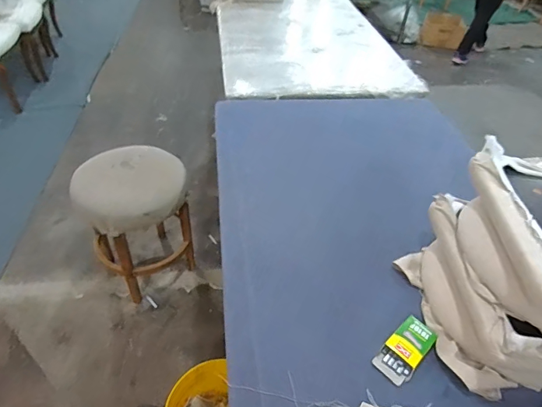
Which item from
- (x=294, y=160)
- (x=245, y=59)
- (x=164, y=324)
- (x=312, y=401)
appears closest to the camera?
(x=312, y=401)

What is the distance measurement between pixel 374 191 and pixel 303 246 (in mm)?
363

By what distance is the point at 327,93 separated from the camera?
187.9 cm

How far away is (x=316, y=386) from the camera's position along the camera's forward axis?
0.831m

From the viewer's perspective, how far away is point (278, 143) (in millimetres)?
1519

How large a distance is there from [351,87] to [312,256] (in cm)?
111.9

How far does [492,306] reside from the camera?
0.830 m

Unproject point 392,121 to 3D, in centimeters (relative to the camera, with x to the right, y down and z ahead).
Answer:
(51.5, -34.7, 164.3)

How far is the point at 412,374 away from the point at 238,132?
3.455 feet

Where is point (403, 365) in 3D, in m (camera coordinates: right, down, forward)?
(0.294, 0.358, 0.858)

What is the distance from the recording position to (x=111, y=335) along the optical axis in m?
1.642

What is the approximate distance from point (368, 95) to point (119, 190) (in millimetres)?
1207

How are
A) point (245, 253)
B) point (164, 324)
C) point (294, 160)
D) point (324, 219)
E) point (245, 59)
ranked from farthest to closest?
point (245, 59)
point (164, 324)
point (294, 160)
point (324, 219)
point (245, 253)

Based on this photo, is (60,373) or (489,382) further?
(60,373)

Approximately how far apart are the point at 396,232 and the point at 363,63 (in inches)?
49.18

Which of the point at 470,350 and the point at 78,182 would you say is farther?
the point at 78,182

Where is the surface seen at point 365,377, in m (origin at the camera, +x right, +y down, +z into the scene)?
(0.206, 0.381, 0.850)

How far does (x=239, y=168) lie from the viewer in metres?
1.359

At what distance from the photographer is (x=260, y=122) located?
5.302ft

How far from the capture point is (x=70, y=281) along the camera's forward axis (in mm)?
1861

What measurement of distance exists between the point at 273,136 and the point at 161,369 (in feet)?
3.364

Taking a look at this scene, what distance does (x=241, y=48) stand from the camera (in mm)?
2171

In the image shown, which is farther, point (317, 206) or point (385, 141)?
point (385, 141)
